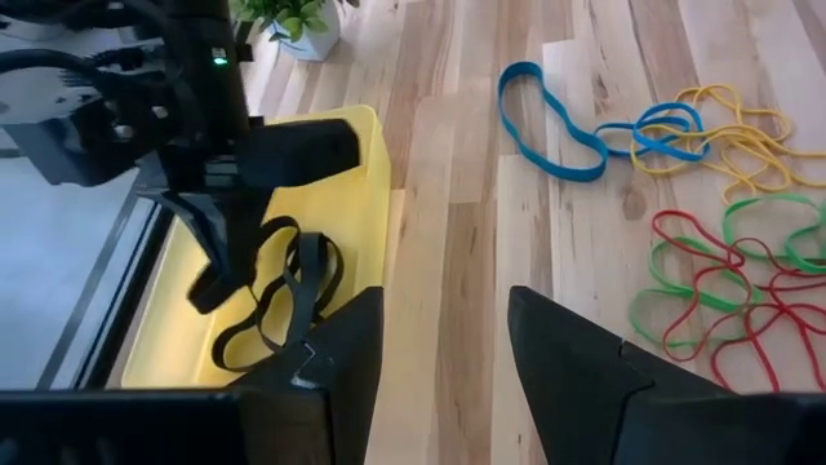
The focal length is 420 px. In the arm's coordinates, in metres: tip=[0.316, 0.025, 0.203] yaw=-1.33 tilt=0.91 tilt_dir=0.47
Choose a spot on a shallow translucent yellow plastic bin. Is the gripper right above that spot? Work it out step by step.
Shallow translucent yellow plastic bin: at (340, 206)
Where the gripper would land: (519, 415)
Offset right in the picture ≈ -0.151 m
Offset up in the picture ≈ 0.199 m
Picture right, in the arm's axes = (cos(yaw), sin(yaw)) = (cos(-1.33), sin(-1.33)) = (0.238, -0.971)
Picture up, in the arm's axes = (-sin(yaw), cos(yaw)) = (0.971, 0.238)
Move = offset right · picture right + offset up · picture up = -0.151 · (0.238, -0.971) + 0.199 · (0.971, 0.238) = (0.157, 0.194) m
Goal = tip + move = (0.316, 0.025) + (0.157, 0.194) = (0.473, 0.219) m
Distance to move = √(0.157² + 0.194²) = 0.250 m
Lined up (within 0.02 m)? 0.250 ≥ 0.02, so no
